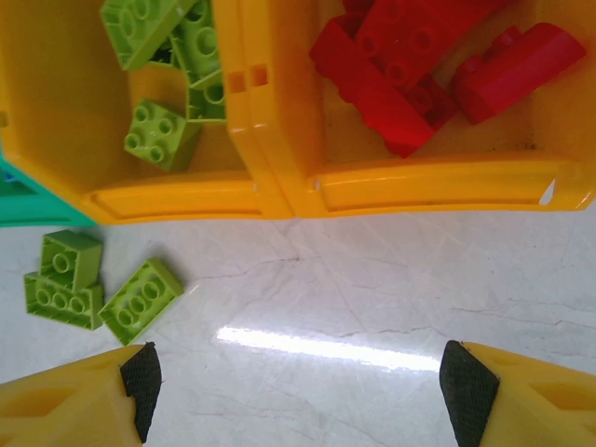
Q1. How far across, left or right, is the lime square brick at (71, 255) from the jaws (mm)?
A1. Left by 152 millimeters.

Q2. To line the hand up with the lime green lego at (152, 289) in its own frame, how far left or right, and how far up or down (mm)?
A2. Left by 96 millimeters, down by 73 millimeters.

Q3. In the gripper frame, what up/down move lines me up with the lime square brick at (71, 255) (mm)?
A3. Down by 54 millimeters.

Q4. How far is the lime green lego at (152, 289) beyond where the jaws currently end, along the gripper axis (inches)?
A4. About 5 inches.

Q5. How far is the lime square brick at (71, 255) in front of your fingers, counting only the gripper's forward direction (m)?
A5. About 0.14 meters.

